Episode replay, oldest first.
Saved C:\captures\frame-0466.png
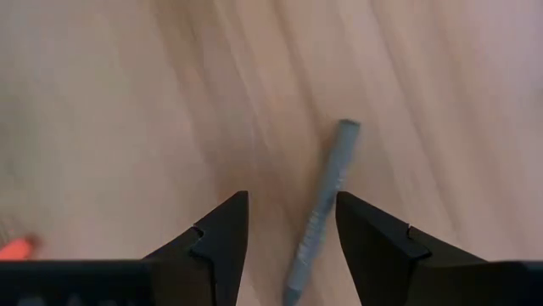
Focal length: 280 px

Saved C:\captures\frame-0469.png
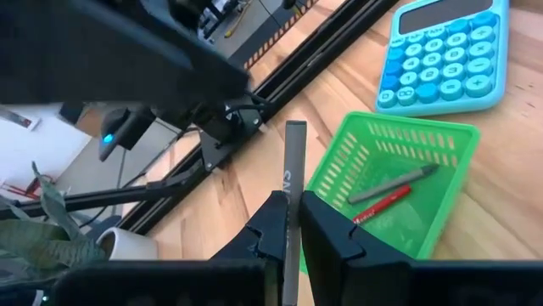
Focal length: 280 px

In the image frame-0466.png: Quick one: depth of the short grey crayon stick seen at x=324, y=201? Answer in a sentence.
Relative to the camera, the short grey crayon stick seen at x=324, y=201 sits at a depth of 0.117m.

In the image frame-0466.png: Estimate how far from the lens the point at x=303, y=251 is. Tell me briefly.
The depth at the point at x=303, y=251 is 0.120m.

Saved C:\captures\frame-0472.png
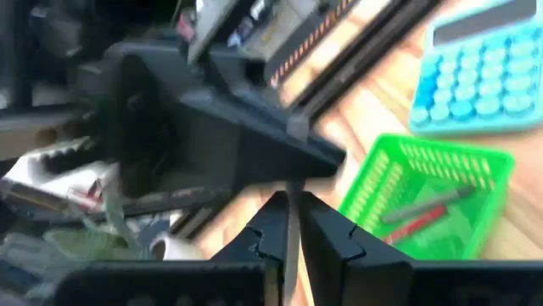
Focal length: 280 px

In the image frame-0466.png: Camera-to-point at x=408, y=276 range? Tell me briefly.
The point at x=408, y=276 appears at a camera distance of 0.062m.

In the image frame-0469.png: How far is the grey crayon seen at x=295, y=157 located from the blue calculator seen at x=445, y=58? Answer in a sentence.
distance from the grey crayon seen at x=295, y=157 to the blue calculator seen at x=445, y=58 is roughly 0.252m

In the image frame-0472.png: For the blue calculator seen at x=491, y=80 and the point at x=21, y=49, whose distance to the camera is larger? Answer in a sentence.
Between the blue calculator seen at x=491, y=80 and the point at x=21, y=49, the one lying at greater depth is the blue calculator seen at x=491, y=80.

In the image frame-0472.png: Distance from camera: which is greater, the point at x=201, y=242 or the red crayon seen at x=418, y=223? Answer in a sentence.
Of the point at x=201, y=242 and the red crayon seen at x=418, y=223, the one sitting further away is the point at x=201, y=242.

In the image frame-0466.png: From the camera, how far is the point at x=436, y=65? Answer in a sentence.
The distance from the camera to the point at x=436, y=65 is 0.109m.

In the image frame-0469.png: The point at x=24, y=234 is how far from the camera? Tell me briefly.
Measured from the camera, the point at x=24, y=234 is 0.342m away.

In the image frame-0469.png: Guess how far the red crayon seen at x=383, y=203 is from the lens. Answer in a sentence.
The estimated depth of the red crayon seen at x=383, y=203 from the camera is 0.257m.

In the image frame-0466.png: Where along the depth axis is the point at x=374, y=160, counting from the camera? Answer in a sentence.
The distance from the camera to the point at x=374, y=160 is 0.115m.

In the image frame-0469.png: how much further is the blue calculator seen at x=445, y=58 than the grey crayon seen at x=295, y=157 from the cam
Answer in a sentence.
The difference in camera distance, the blue calculator seen at x=445, y=58 minus the grey crayon seen at x=295, y=157, is 0.166m.

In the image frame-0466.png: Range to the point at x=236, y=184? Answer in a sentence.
The range from the camera to the point at x=236, y=184 is 0.122m.

